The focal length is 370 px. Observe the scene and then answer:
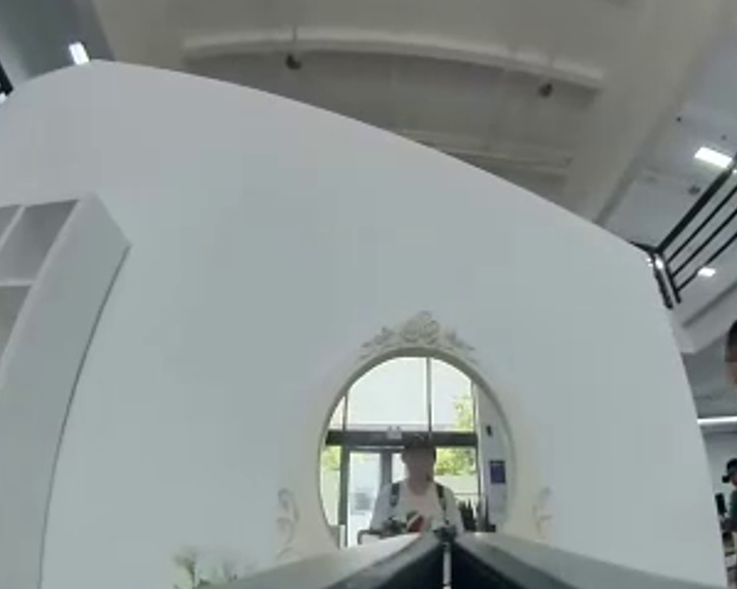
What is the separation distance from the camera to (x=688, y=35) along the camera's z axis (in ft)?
8.626

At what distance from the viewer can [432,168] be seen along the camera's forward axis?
1.409m

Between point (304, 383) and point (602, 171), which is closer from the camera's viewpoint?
point (304, 383)

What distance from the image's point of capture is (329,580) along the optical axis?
0.070 meters

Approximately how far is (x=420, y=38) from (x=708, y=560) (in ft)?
17.074

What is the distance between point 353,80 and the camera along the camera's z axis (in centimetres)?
452.2

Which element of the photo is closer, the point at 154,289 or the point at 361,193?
the point at 154,289

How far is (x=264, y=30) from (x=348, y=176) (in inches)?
164.46

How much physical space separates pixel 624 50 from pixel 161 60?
5.810 meters

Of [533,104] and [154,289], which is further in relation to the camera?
[533,104]

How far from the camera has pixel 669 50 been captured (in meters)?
2.919

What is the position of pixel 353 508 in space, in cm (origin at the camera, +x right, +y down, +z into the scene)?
(-4.6, 46.8, 74.0)

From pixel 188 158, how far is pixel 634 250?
179.4cm

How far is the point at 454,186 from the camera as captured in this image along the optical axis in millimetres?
1353

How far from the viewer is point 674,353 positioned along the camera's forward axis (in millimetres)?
961

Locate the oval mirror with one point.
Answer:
(412, 442)

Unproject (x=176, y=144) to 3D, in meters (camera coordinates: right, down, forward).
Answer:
(-0.825, -0.646, 1.524)

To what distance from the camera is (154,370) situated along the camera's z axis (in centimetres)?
93.6
